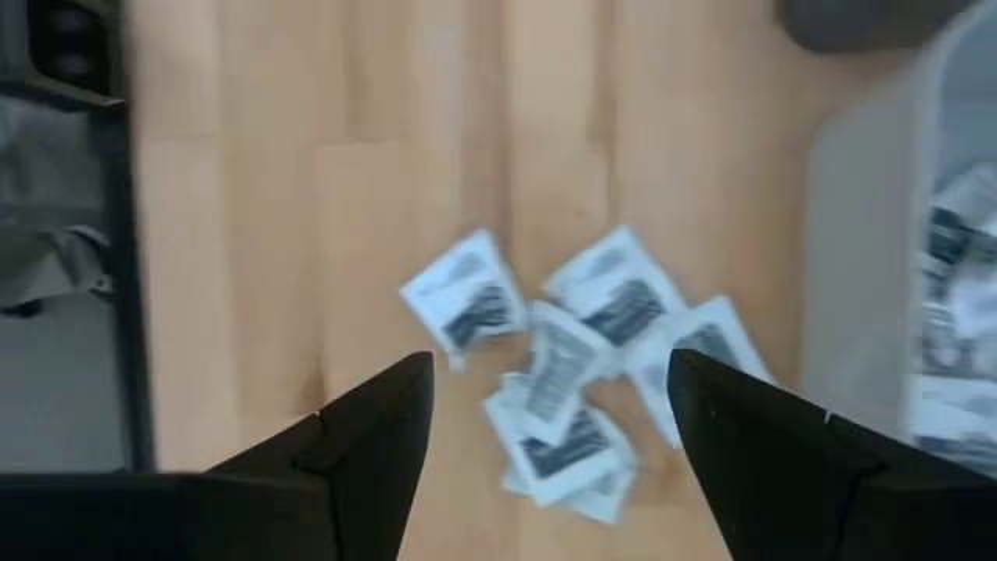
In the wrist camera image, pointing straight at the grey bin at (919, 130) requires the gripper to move up.
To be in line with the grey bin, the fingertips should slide 11.2 cm to the right.
